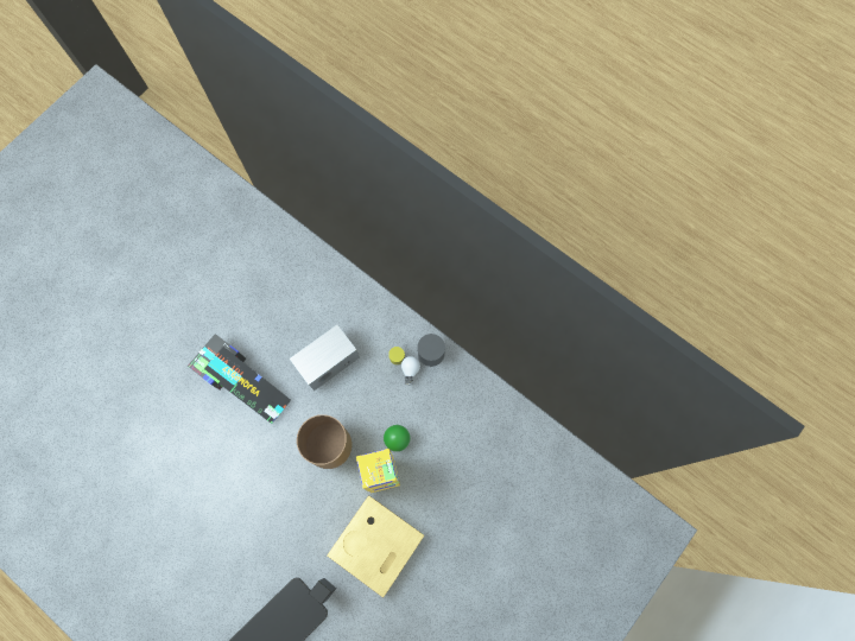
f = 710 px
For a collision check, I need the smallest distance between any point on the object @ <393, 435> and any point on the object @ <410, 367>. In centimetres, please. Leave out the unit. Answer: 6.8
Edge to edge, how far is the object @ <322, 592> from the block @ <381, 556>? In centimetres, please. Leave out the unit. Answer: 3.0
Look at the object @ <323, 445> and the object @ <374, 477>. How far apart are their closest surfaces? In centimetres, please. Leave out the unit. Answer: 2.9
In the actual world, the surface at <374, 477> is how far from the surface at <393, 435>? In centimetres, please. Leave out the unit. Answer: 12.0
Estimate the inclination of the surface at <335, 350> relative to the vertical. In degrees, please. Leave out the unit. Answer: 90
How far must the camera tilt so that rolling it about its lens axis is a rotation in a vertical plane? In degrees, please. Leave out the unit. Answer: 74
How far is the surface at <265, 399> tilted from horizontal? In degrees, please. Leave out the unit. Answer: 27
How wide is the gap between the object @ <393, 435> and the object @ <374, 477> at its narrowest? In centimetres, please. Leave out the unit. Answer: 0.8
